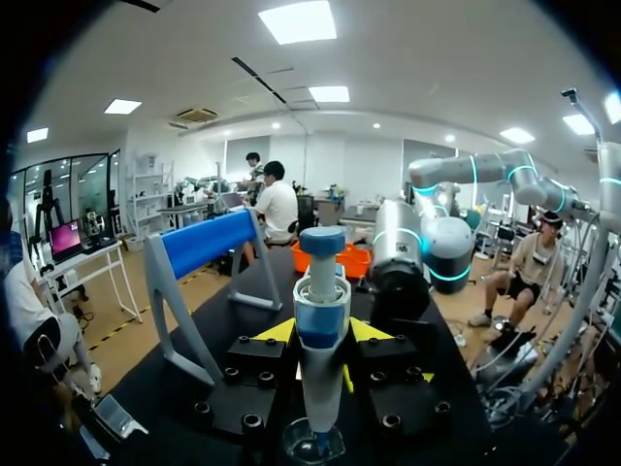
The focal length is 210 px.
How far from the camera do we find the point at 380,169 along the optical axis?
501.2 centimetres

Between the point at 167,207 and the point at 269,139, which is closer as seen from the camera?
the point at 167,207

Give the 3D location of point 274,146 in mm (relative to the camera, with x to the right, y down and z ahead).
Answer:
(-1337, -2770, 5323)

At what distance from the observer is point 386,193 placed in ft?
16.911

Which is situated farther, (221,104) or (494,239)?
(221,104)

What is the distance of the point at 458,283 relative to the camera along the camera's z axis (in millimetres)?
357

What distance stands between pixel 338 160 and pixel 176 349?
17.766 feet

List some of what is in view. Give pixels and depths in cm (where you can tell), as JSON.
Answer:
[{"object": "pipette", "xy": [318, 330], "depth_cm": 8.5}, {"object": "beaker", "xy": [314, 445]}]

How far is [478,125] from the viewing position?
2637mm

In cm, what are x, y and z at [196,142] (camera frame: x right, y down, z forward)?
(-354.5, -287.6, 457.3)

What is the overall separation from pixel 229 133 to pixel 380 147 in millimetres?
4050

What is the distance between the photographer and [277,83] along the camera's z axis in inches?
90.16

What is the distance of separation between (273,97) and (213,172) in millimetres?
3746

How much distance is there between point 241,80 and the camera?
6.722ft

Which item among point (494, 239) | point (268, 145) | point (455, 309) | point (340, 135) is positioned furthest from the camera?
point (268, 145)

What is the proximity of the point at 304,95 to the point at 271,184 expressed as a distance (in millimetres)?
1951

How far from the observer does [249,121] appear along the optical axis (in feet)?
12.205

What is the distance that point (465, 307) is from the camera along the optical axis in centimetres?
177.0
